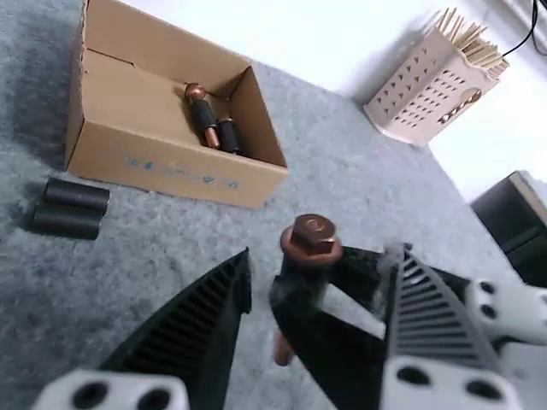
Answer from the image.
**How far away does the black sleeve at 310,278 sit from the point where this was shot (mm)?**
Somewhere near 132 millimetres.

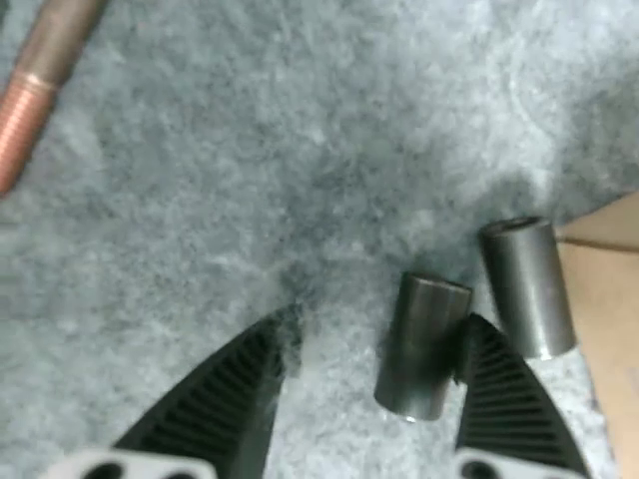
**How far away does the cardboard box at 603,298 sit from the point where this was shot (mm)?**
Somewhere near 117 millimetres.

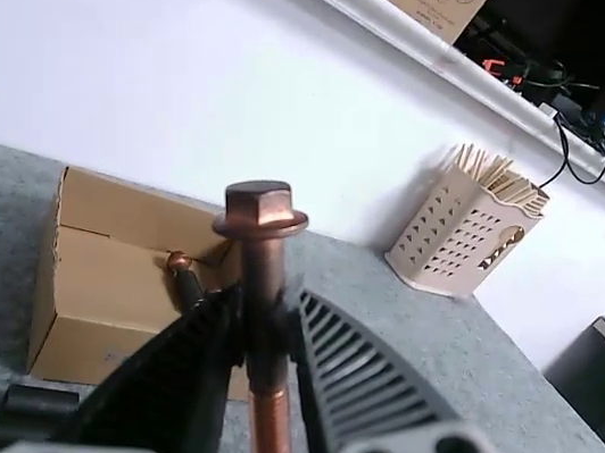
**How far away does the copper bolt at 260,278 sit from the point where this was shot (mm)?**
Somewhere near 117 millimetres.

